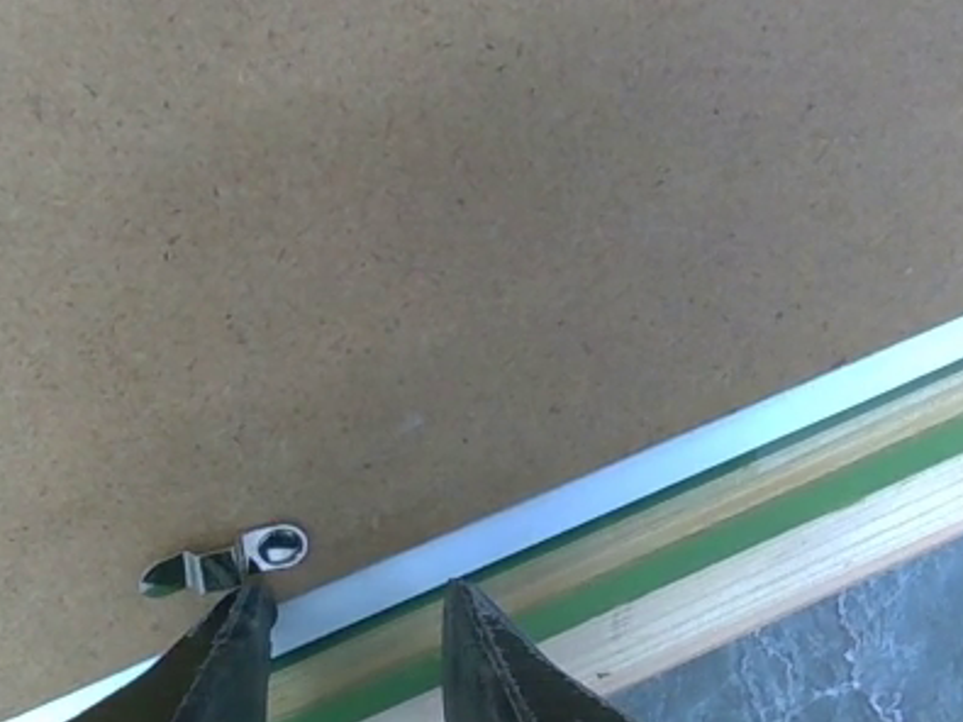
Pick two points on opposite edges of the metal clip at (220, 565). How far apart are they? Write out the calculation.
Actual size ≈ 2.4 cm
Opposite edges: (143, 591), (305, 537)
Size in the image = √((305 - 143)² + (591 - 537)²) = 171 px
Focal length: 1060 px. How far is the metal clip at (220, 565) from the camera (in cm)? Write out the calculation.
Distance from the camera = focal length × actual size / size in the image = 1060 × 2.4 / 171 = 14.9 cm
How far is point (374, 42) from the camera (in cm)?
12.4
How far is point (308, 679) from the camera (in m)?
0.16
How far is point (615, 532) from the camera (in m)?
0.16
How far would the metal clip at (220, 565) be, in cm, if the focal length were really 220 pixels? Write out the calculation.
Distance from the camera = focal length × actual size / size in the image = 220 × 2.4 / 171 = 3.1 cm
